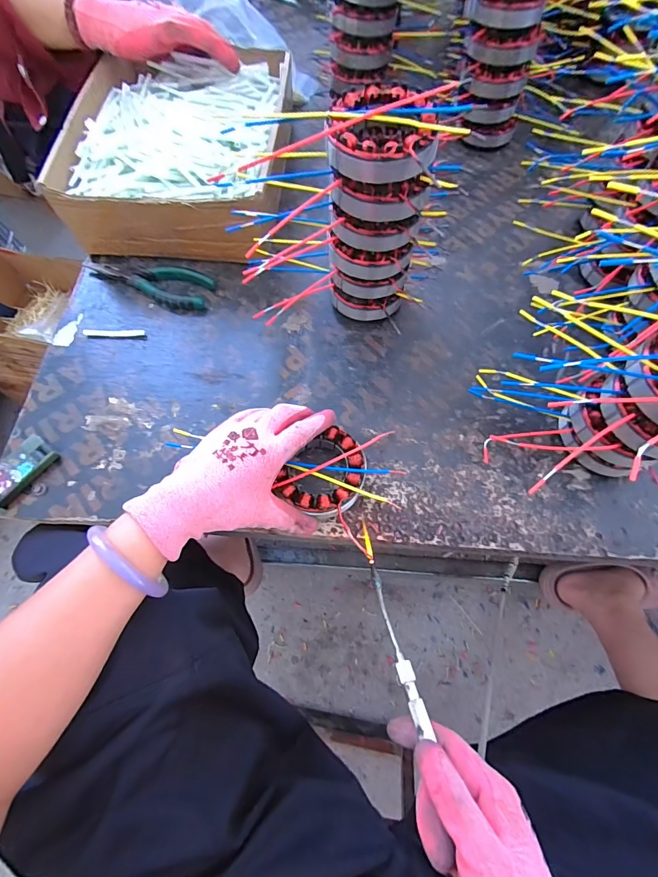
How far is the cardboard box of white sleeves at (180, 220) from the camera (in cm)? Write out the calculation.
Edge pixels: (40, 192), (281, 192)
True span parallel to the image plane ≈ 31.1 cm
Span in the image = 281 - 40 = 241 px
Focal length ≈ 390 px
Distance = focal length × true span / span in the image = 390 × 31.1 / 241 = 50.3 cm
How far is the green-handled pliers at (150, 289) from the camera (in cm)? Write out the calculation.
Edge pixels: (90, 275), (216, 286)
True span parallel to the image plane ≈ 15.3 cm
Span in the image = √((216 - 90)² + (286 - 275)²) = 126 px
Distance = focal length × true span / span in the image = 390 × 15.3 / 126 = 47.4 cm
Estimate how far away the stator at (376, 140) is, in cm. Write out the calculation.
Edge pixels: (327, 142), (438, 142)
True span parallel to the image plane ≈ 8.6 cm
Span in the image = 438 - 327 = 111 px
Distance = focal length × true span / span in the image = 390 × 8.6 / 111 = 30.2 cm
